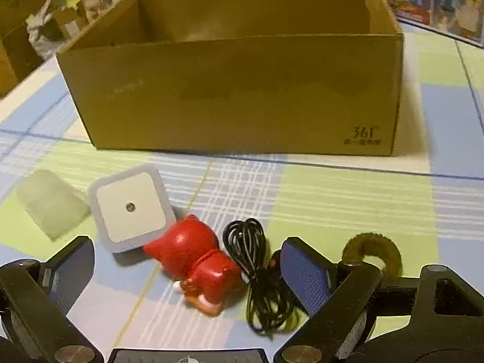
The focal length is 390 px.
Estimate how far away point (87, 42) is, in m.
0.421
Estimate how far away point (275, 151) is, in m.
0.382
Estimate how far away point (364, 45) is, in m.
0.283
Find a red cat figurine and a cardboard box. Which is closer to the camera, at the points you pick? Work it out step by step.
Red cat figurine: at (190, 254), depth ≈ 26.8 cm
Cardboard box: at (285, 62), depth ≈ 31.4 cm
Compare the depths: 26.8 < 31.4
Closer: red cat figurine
